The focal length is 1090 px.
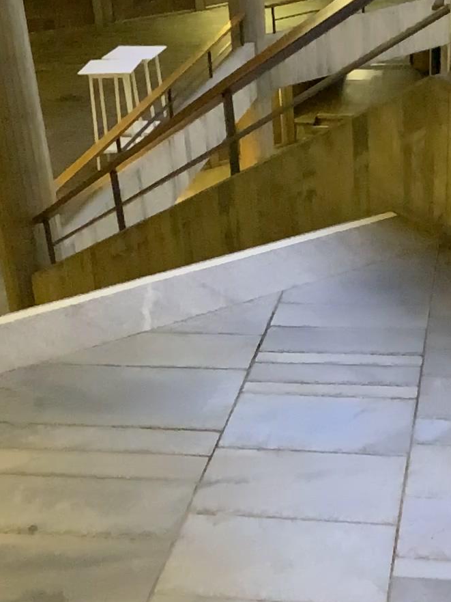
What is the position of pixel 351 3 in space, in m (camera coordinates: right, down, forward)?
(0.47, -1.10, 4.05)

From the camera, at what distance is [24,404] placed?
281 cm

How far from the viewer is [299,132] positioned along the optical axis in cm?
438

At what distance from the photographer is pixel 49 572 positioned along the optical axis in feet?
7.16

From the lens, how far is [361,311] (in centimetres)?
313

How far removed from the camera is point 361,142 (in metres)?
3.97

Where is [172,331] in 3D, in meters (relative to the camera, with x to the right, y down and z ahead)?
(-0.15, 0.09, 3.13)

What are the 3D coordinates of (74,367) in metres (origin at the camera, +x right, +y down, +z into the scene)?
(-0.40, 0.18, 2.97)

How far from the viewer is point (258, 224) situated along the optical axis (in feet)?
15.6

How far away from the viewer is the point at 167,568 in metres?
2.16

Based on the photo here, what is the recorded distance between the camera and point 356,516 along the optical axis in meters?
2.25

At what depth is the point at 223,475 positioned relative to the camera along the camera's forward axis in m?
2.44
